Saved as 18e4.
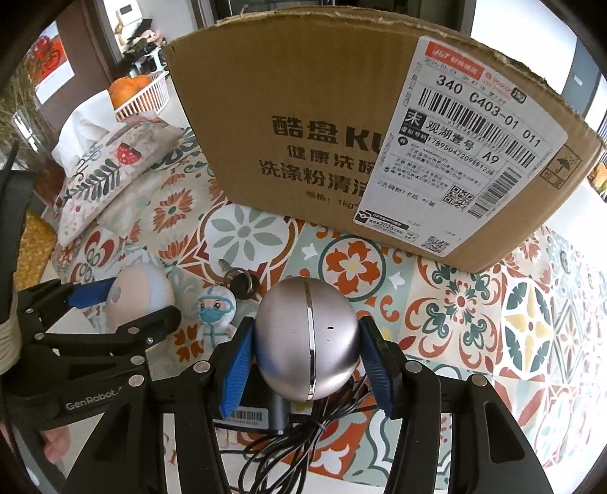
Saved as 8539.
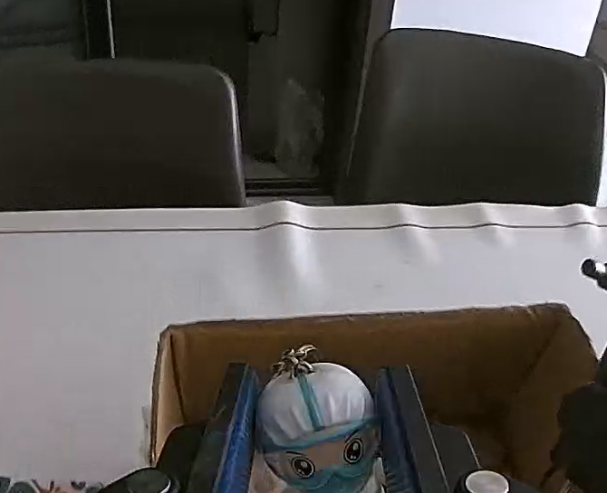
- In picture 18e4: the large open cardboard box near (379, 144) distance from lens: 3.8 inches
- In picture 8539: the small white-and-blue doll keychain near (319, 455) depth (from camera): 4.1 inches
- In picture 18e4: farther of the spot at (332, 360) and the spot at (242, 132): the spot at (242, 132)
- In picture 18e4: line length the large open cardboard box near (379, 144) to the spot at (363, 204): 1.9 inches
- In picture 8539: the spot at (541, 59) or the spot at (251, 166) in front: the spot at (541, 59)
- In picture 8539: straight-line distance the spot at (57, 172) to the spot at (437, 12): 42.3 inches
